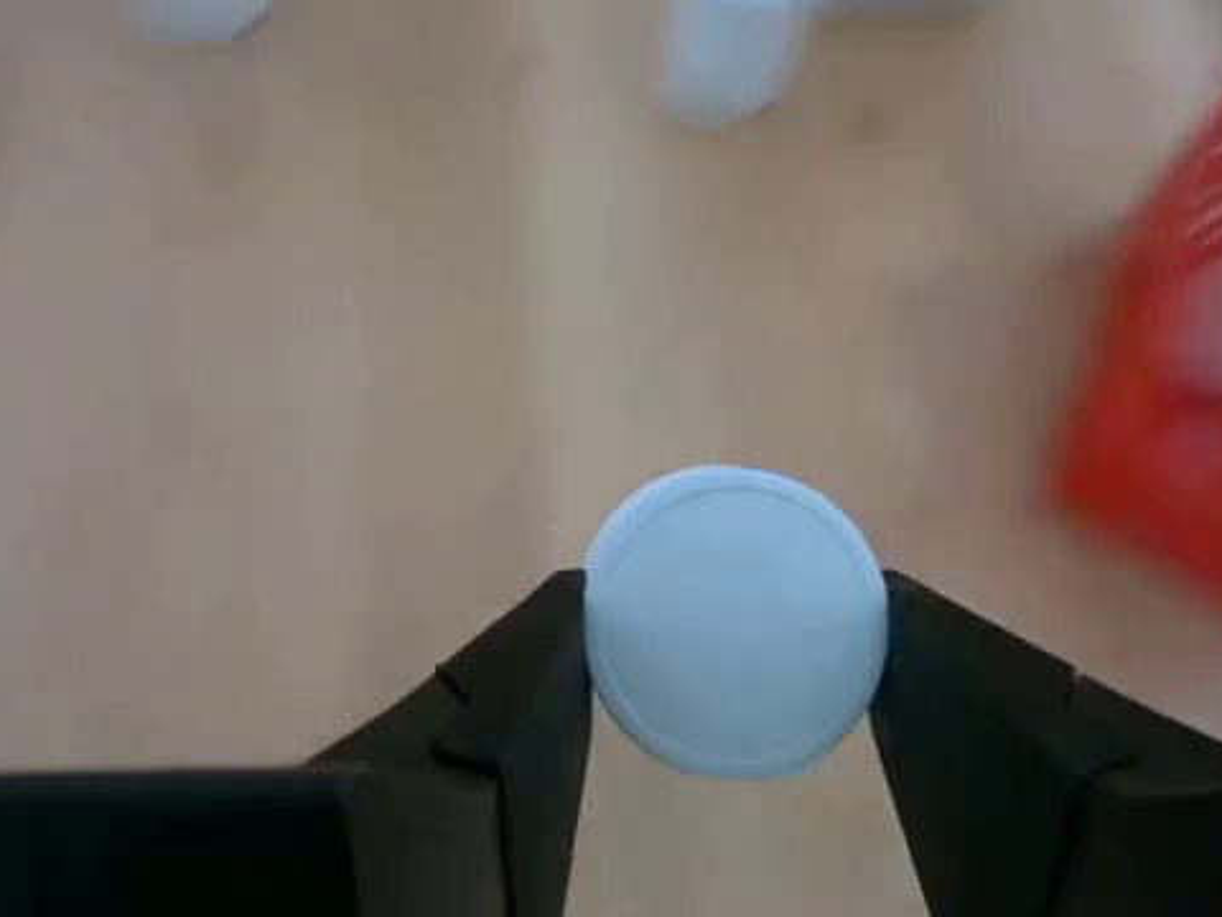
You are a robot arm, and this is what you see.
The real-world width of the round cap at (734, 615) is close to 0.034 m.
Along the camera's viewing axis, the round cap at (734, 615) is 0.088 m out.
